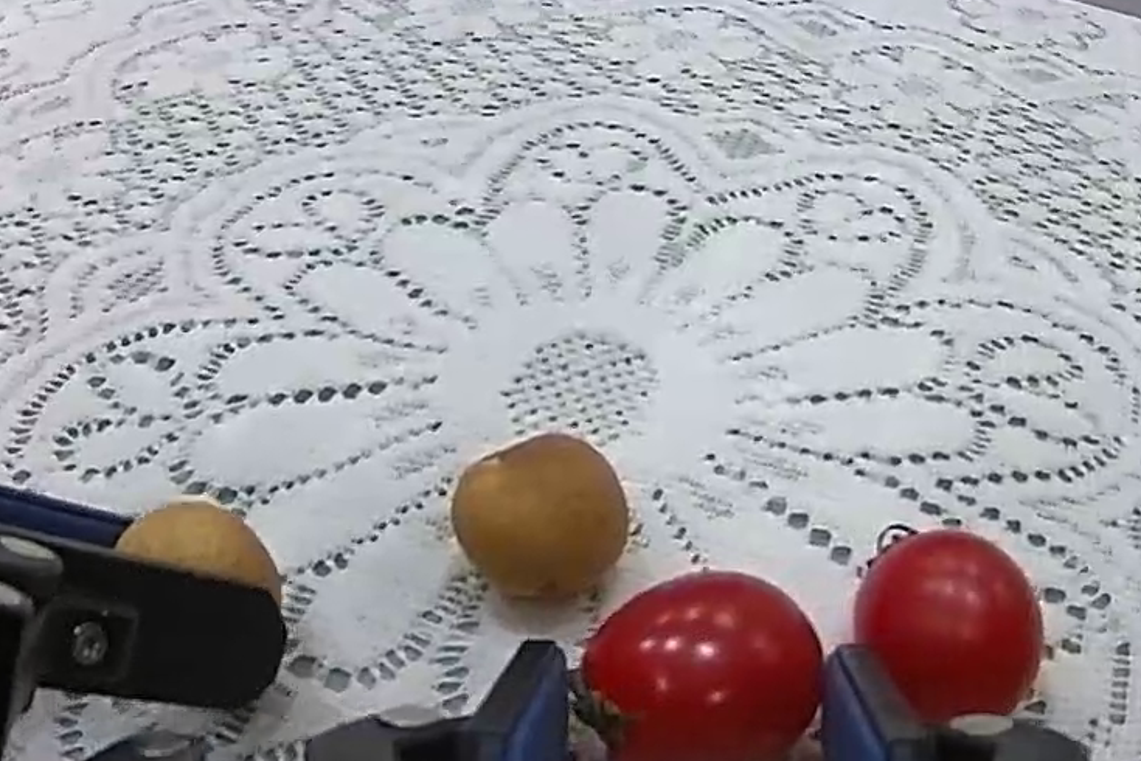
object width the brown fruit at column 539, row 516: 3 centimetres
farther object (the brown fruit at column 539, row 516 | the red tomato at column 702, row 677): the brown fruit
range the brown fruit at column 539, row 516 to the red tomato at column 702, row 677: 5 centimetres
